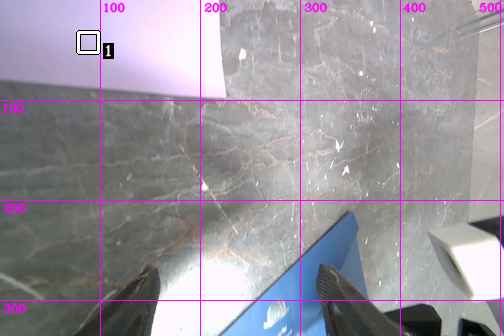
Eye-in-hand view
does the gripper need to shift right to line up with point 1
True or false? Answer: False.
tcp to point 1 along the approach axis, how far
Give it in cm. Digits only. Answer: 3.1
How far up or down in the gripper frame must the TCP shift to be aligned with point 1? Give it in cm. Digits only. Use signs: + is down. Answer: -9.5
